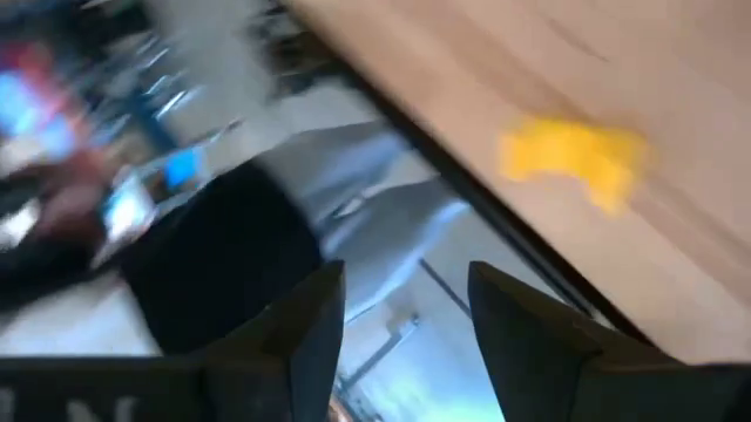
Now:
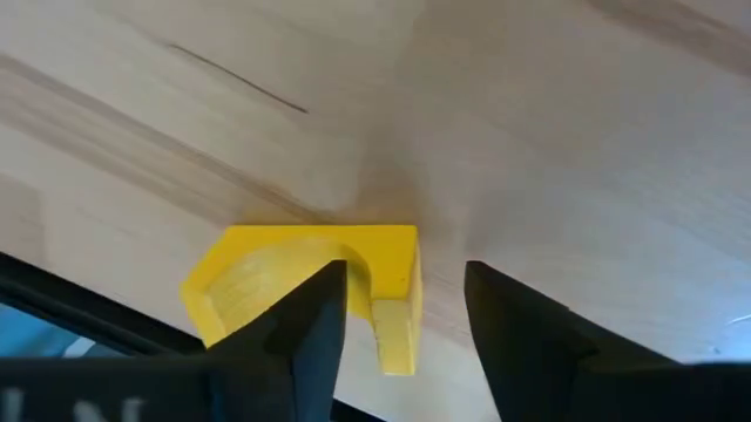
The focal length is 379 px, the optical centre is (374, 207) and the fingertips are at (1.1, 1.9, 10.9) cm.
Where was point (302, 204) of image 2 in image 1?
[581, 109]
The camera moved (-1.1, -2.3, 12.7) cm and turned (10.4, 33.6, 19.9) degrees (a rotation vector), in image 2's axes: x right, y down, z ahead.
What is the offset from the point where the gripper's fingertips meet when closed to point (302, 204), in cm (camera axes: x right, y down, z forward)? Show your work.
In image 1: (581, 109)
Lens distortion: small, but there's too little parallax to triangulate reliably
Depth ~ 11.2 cm
Right of the camera = (x - centre x) * depth / focal length = (302 - 374) * 11.2 / 379 = -2.1 cm
Down from the camera = (y - centre y) * depth / focal length = (204 - 207) * 11.2 / 379 = -0.1 cm
Offset = (right, down, depth) - fingertips = (-2.1, -0.1, 11.2) - (1.1, 1.9, 10.9) = (-3.2, -2.0, 0.3) cm
Between the fingers? maybe
